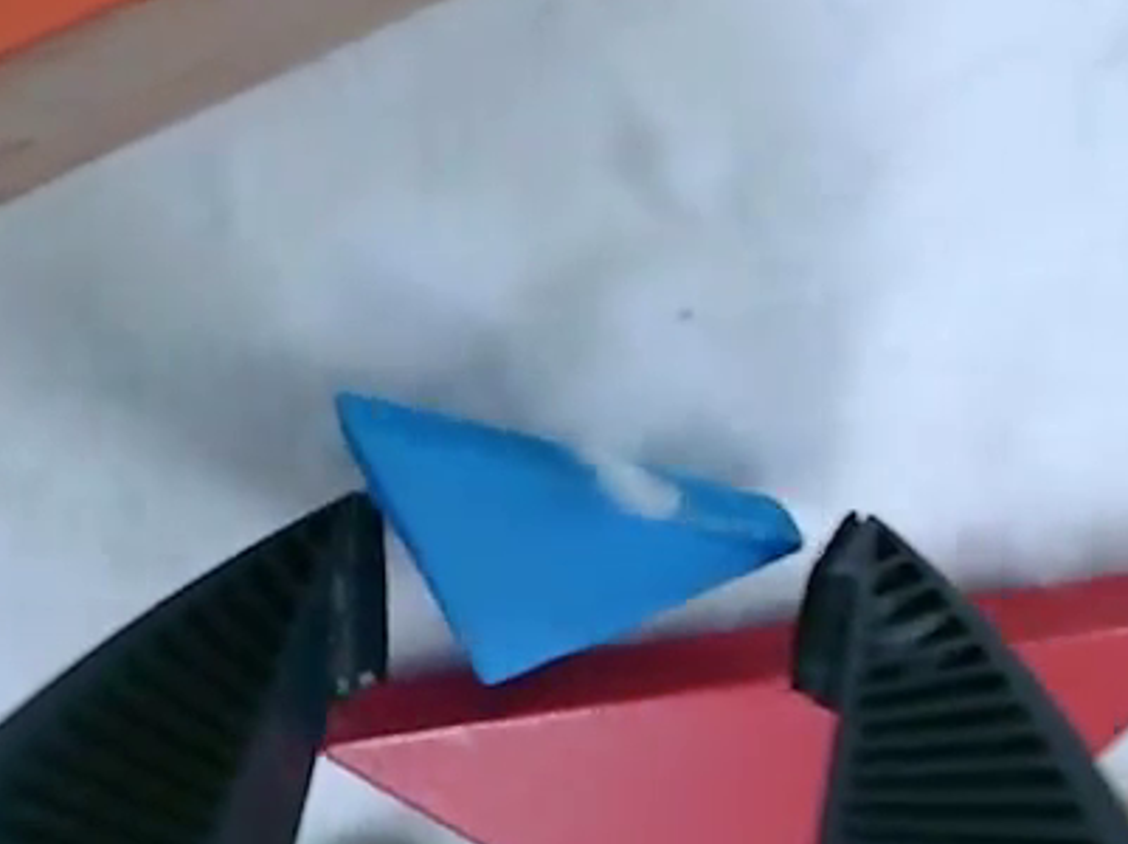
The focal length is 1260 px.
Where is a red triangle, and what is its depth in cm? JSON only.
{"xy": [755, 766], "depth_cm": 13.3}
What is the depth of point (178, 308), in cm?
11.7
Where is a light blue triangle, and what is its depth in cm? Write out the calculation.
Location: (544, 527)
Edges: (523, 675), (574, 450)
Span in the image = sqrt((574 - 523)^2 + (675 - 450)^2) = 231 px
Actual span ≈ 2.3 cm
Depth = focal length * actual span / span in the image = 1260 * 2.3 / 231 = 12.5 cm
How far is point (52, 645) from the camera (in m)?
0.130
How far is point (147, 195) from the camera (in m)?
0.113
